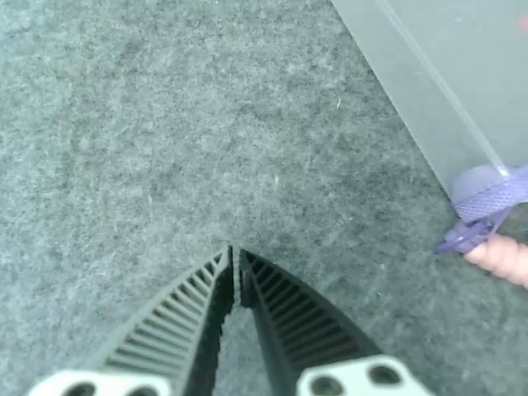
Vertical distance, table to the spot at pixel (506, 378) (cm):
0.0
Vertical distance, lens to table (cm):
15.4
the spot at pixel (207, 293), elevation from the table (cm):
4.5
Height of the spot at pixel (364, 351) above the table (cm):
6.8
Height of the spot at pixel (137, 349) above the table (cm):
6.5
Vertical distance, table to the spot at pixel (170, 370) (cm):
7.1
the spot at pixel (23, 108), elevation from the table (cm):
0.0
